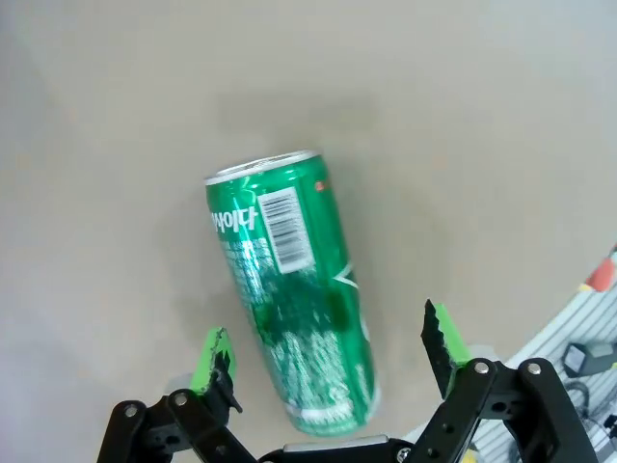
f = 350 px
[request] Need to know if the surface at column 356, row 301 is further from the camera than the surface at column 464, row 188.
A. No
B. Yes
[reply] A. No
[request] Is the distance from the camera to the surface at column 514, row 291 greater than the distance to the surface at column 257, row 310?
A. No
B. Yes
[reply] B. Yes
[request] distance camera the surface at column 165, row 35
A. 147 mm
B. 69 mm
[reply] A. 147 mm
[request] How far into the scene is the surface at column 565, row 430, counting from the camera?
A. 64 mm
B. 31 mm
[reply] A. 64 mm
